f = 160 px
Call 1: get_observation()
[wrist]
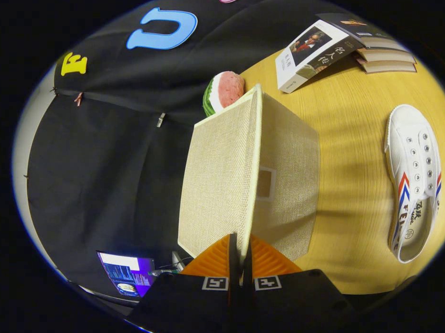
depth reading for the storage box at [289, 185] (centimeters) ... 18.2
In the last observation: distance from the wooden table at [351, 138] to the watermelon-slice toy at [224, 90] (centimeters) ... 41.0
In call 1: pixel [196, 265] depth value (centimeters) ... 8.5
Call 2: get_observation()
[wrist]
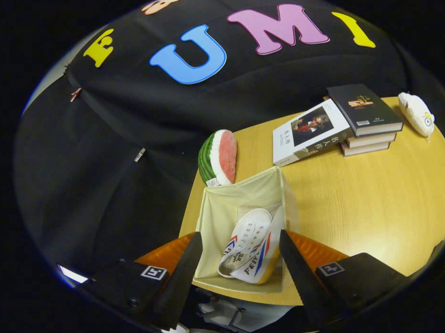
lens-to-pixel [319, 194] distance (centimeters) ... 36.6
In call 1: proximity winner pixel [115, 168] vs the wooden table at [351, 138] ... wooden table at [351, 138]
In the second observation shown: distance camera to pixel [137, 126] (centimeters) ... 89.3
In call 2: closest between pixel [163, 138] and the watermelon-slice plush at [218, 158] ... watermelon-slice plush at [218, 158]
